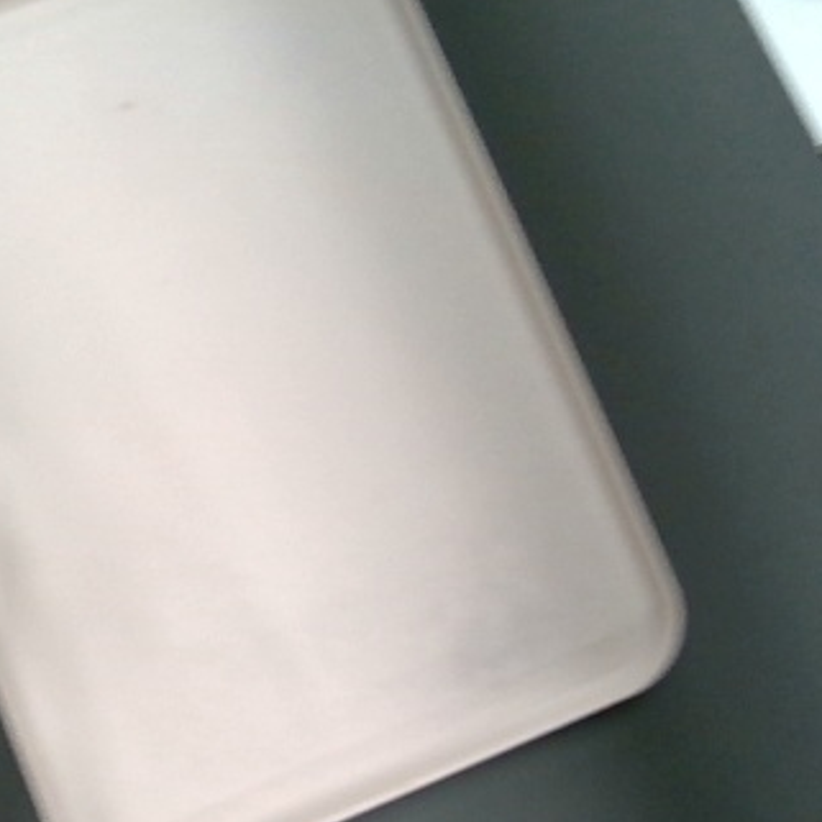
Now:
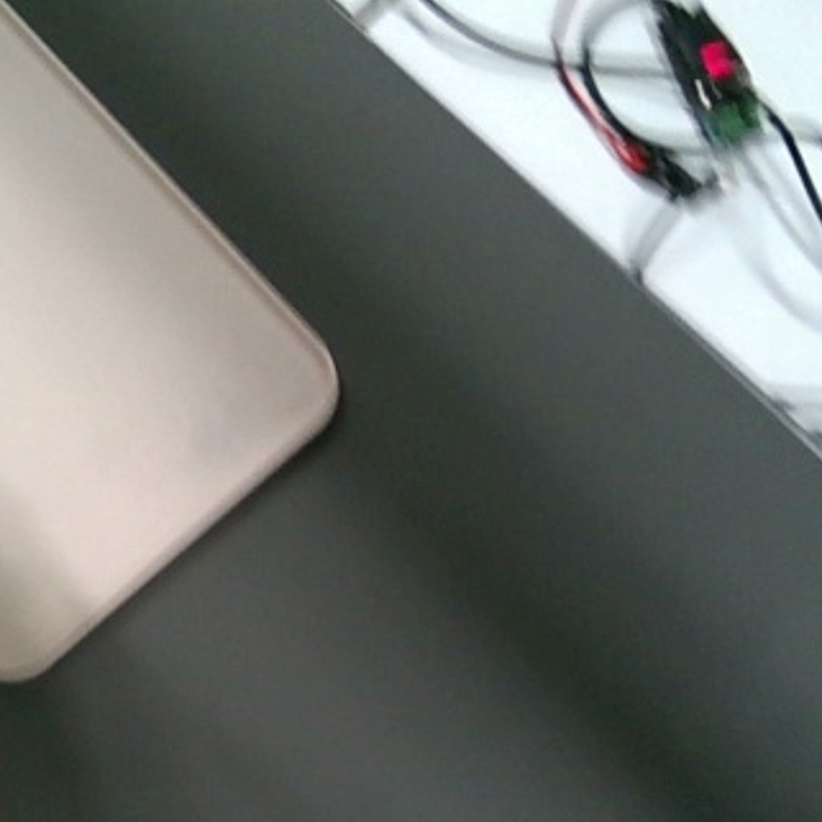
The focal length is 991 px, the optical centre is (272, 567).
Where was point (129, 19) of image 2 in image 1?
[548, 44]
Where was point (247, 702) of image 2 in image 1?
out of view
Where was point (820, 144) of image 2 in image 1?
out of view
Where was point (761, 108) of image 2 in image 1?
out of view
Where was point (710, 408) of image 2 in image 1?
out of view
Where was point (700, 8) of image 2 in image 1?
out of view
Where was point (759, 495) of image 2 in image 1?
out of view
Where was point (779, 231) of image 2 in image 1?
out of view
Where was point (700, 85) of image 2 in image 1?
out of view
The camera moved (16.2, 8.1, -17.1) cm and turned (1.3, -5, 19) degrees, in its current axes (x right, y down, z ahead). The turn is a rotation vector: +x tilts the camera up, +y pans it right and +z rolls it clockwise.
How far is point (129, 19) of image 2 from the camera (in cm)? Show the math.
Match in image 1: (548, 44)
Lens distortion: small
Corrected for the turn = (548, 44) rotated by (-1.3, 5, -19) degrees = (452, -14)
Disparity in x = 452 - 129 = 323 px
Pixels from centre = 452 - 272 = 180 px
Depth = (focal length · move right - pixels from centre · move ahead) / disparity = (991 · 16.2 - 180 · (-17.1)) / 323 = (16054.2 - (-3078)) / 323 = 19132.2 / 323 = 59.2 cm
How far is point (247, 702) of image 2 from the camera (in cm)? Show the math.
Match in image 1: out of view, so can't triangulate
Depth by eye ≈ 54.7 cm
